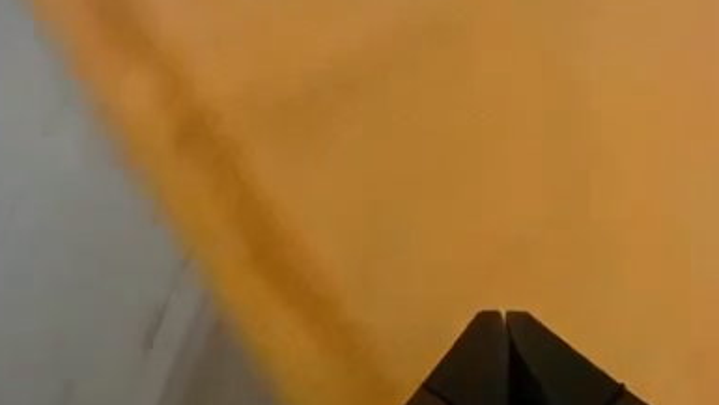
Prompt: Please tell me the depth of the spot at pixel x=0, y=385 as seen from the camera. In cm, please. Round it. Write numbers in words.
Response: Twelve centimetres.

Prompt: Measure the spot at pixel x=579, y=17 to the spot at pixel x=4, y=127, straight line. In cm, please. Round it. Write numbers in words.
Response: Thirteen centimetres.

Prompt: Looking at this photo, what's the depth of the spot at pixel x=53, y=75? In cm, please. Round it. Write numbers in words.
Response: Thirteen centimetres.

Prompt: I need to know which of the spot at pixel x=579, y=17 and the spot at pixel x=193, y=277 is farther from the camera.
Response: The spot at pixel x=579, y=17.

Prompt: In this picture, how far from the camera is the spot at pixel x=620, y=292? In cm, please. Round it. Write numbers in words.
Response: Fourteen centimetres.

Prompt: Depth to the spot at pixel x=533, y=114, please. In cm, please. Round it. Write numbers in words.
Response: Fifteen centimetres.

Prompt: what is distance between the spot at pixel x=533, y=114 and the spot at pixel x=620, y=292
In cm, please. Round it. Write numbers in words.
Response: Five centimetres.

